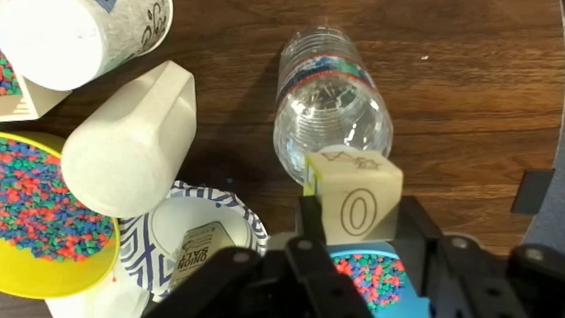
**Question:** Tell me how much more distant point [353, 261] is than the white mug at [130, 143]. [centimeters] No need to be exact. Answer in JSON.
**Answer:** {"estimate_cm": 15}

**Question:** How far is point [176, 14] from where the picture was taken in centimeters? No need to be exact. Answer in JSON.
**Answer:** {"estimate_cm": 35}

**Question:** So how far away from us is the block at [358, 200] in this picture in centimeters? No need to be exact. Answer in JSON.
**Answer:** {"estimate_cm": 16}

